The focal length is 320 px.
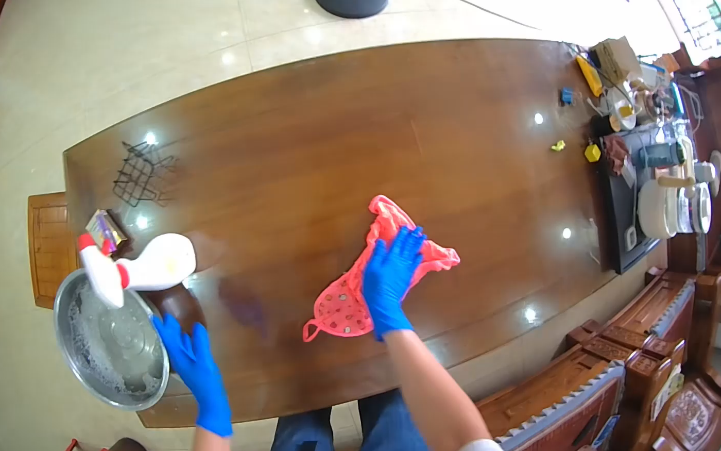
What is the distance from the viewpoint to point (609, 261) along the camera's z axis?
0.670 meters

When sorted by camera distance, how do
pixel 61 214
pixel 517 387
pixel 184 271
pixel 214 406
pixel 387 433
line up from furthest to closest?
pixel 517 387 → pixel 61 214 → pixel 387 433 → pixel 184 271 → pixel 214 406

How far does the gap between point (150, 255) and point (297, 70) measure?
1.362 ft

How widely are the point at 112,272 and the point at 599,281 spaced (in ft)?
3.309

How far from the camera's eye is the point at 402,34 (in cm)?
113.7

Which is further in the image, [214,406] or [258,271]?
[258,271]

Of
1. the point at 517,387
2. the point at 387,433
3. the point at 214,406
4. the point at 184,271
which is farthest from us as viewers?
the point at 517,387

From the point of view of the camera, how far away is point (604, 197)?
0.668 meters

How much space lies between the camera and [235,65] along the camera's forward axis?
996 millimetres

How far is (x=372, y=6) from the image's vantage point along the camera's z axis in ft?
3.603

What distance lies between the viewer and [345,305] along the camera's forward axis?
1.818 ft

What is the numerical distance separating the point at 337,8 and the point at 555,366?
1.781 metres

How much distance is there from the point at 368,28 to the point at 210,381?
127.6 cm

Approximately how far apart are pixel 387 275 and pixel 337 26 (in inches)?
41.44

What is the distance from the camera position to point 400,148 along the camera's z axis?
1.887 feet

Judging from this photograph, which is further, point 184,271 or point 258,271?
point 258,271

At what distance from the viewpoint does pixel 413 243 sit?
0.560 metres

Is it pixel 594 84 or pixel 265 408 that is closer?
pixel 265 408

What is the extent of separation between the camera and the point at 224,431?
13.19 inches

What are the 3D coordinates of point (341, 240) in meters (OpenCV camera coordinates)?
(-0.035, 0.027, 0.581)

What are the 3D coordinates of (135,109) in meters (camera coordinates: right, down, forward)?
(-0.871, -0.454, 0.946)

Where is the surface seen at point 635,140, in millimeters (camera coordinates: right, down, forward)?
(834, -245, 655)

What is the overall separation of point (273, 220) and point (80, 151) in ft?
1.538
